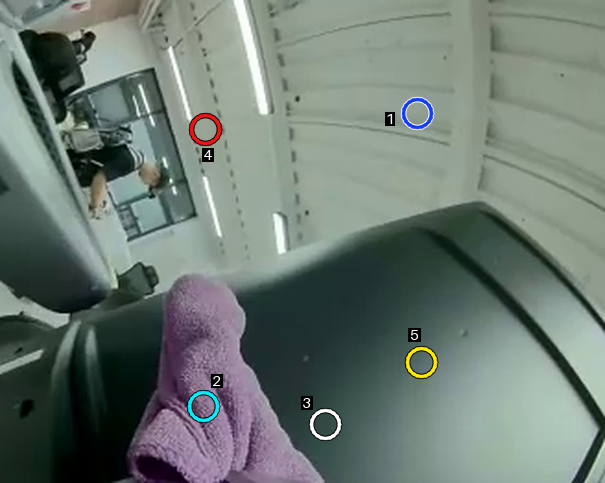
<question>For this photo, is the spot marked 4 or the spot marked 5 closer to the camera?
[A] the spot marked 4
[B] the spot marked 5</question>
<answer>[B] the spot marked 5</answer>
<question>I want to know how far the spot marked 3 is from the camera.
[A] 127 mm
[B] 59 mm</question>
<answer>[A] 127 mm</answer>
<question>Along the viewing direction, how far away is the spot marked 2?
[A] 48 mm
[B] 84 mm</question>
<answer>[B] 84 mm</answer>
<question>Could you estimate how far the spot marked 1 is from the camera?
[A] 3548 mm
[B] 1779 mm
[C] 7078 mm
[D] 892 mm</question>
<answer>[B] 1779 mm</answer>
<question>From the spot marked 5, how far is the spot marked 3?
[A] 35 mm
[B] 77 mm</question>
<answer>[B] 77 mm</answer>
